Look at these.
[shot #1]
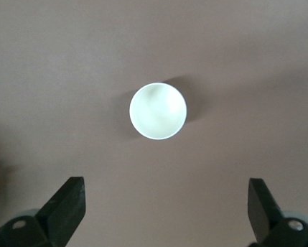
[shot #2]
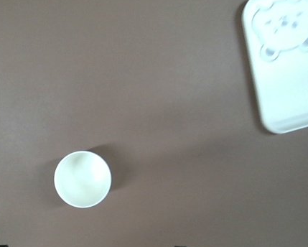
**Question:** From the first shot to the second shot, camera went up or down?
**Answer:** up

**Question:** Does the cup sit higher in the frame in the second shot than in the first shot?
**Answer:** no

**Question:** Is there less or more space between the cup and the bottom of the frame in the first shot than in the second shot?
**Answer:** more

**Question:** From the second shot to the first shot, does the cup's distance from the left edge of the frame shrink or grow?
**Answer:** grow

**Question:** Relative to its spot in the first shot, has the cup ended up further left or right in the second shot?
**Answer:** left

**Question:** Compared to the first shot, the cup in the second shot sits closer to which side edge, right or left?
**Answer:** left

